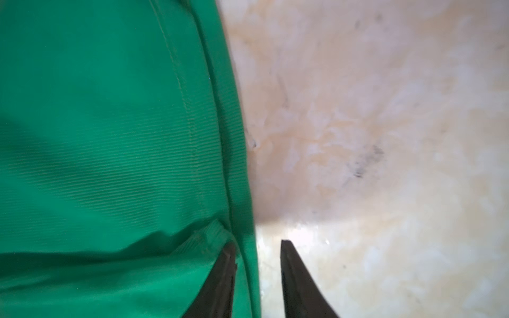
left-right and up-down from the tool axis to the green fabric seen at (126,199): left: 68 millimetres; up: 26 millimetres
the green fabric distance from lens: 94 millimetres
